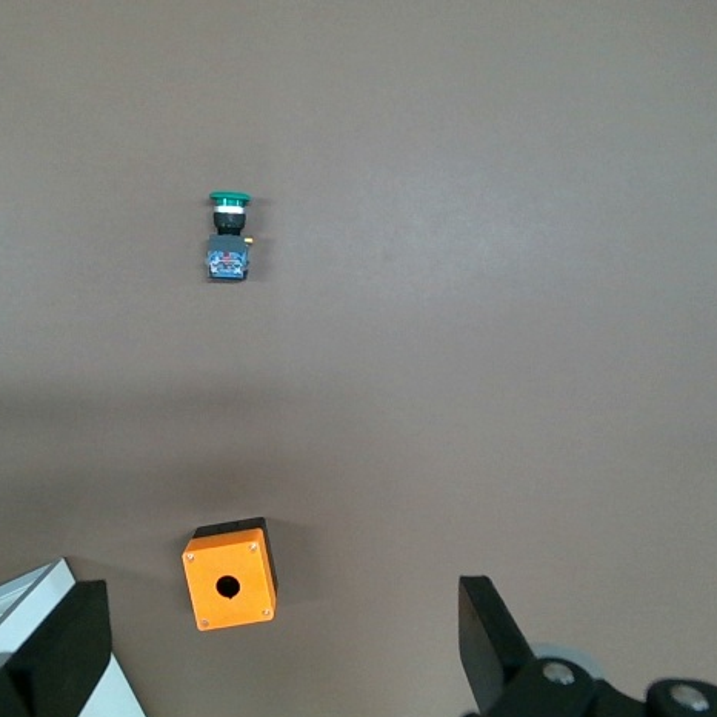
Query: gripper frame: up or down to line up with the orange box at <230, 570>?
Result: It's down.
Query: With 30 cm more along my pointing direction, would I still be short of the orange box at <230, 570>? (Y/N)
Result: Y
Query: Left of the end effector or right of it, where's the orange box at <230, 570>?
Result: Confirmed: left.
